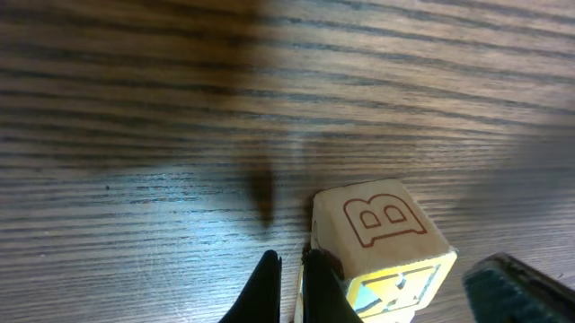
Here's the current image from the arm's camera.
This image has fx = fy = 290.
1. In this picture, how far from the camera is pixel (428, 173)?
~3.9 in
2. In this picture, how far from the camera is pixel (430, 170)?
~3.9 in
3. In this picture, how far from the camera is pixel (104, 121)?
~2.5 in
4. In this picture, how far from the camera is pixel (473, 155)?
~3.9 in
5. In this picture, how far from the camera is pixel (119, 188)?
~3.0 in
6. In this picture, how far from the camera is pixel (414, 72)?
~2.9 in
